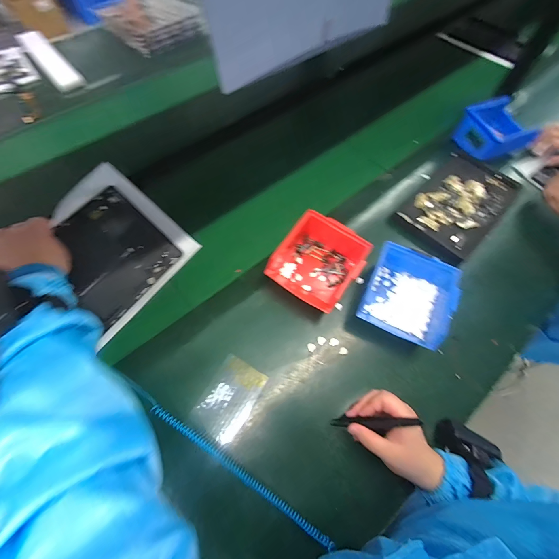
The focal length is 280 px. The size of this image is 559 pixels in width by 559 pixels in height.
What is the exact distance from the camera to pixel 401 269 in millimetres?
489

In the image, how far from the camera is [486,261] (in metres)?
0.503

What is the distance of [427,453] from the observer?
1.100 ft

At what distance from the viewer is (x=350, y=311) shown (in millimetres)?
472

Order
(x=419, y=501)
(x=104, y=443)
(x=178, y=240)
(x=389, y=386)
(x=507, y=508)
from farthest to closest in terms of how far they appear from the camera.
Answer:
(x=178, y=240)
(x=389, y=386)
(x=419, y=501)
(x=507, y=508)
(x=104, y=443)

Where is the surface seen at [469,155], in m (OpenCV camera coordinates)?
(0.409, -0.268, 0.604)

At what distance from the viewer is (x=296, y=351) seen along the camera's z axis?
43.9cm

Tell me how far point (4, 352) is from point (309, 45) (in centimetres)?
71.7

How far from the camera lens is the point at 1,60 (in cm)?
77.9

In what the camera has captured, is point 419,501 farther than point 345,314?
No

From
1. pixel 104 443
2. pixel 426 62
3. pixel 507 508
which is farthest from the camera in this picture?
pixel 426 62

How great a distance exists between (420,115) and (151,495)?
784 millimetres

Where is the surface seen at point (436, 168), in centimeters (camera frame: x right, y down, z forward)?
(34.2, -24.1, 61.2)

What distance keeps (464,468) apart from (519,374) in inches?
37.51

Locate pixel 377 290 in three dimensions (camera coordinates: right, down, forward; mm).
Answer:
(168, 19, 482)

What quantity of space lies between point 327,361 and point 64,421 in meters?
0.321

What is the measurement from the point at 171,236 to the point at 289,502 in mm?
440

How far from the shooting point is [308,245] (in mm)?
510

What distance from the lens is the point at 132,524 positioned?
182mm

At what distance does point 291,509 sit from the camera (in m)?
0.345

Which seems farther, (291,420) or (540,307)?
(540,307)

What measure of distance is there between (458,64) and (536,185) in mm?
487

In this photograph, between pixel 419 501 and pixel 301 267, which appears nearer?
pixel 419 501
